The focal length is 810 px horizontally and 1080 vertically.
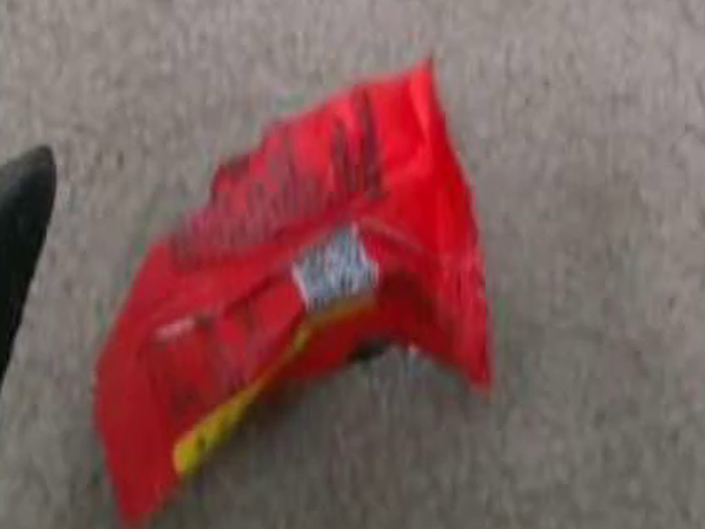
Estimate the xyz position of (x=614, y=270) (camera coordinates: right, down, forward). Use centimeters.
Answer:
(5.0, 0.1, 16.0)

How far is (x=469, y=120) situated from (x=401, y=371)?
43mm

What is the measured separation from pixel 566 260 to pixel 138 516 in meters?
0.087

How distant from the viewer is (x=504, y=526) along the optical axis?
0.144 meters

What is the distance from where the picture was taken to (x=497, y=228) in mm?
161

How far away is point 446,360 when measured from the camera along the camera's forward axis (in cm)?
14.3

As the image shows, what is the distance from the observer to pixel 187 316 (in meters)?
0.133

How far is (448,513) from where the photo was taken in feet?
0.473

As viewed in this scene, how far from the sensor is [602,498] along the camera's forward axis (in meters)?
0.147

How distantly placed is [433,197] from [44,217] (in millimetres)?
66

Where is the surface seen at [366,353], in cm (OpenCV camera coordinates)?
(0.2, 1.1, 14.4)

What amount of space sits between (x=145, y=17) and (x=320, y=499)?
0.083 metres

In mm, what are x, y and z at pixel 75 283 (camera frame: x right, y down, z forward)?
(-52, 3, 151)

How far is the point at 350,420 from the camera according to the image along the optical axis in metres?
0.147

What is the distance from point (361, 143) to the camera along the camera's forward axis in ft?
0.496

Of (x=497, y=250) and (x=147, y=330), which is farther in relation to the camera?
(x=497, y=250)

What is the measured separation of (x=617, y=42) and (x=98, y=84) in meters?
0.111

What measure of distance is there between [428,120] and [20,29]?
86 millimetres

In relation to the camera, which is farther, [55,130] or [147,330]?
[55,130]

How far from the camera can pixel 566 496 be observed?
147 mm
